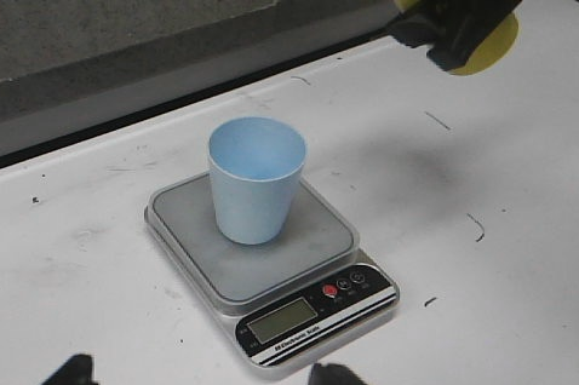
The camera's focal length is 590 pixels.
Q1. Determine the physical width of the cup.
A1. 67 millimeters.

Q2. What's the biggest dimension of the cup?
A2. 101 millimeters.

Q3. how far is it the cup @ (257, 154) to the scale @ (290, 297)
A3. 119 millimeters.

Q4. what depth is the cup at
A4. 484 millimeters.

